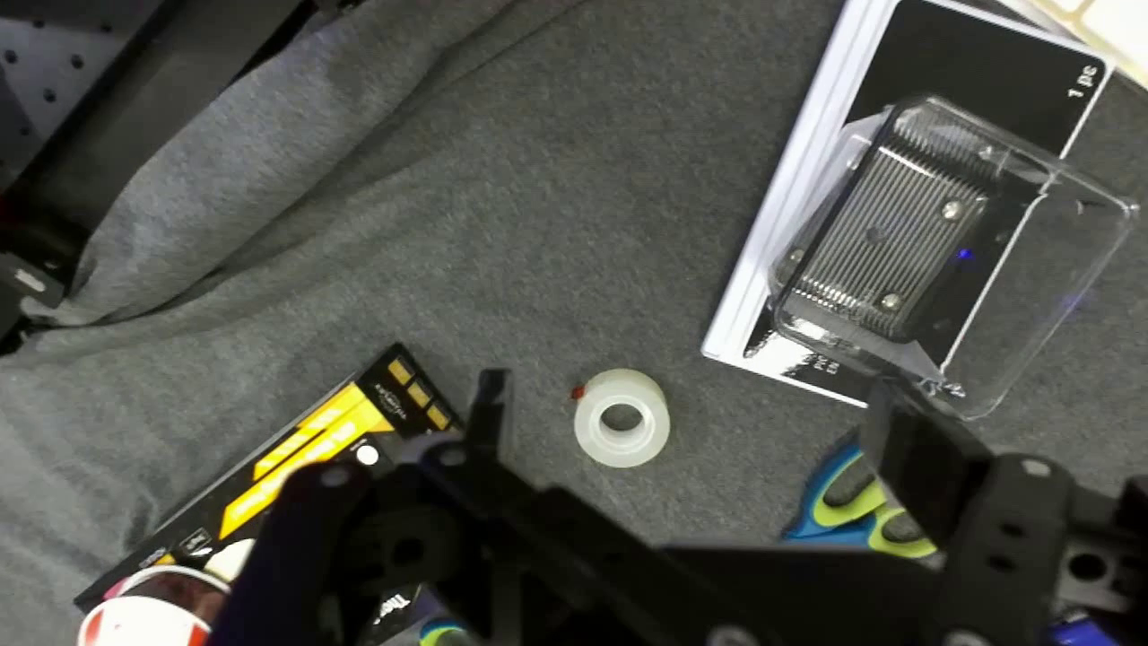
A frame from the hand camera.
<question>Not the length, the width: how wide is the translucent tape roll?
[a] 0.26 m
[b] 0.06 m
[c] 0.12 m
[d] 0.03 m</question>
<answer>b</answer>
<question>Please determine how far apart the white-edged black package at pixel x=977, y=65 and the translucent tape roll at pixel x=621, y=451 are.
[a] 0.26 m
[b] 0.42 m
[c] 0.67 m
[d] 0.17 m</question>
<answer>a</answer>
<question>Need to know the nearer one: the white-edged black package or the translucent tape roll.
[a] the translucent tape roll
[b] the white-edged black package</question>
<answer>b</answer>
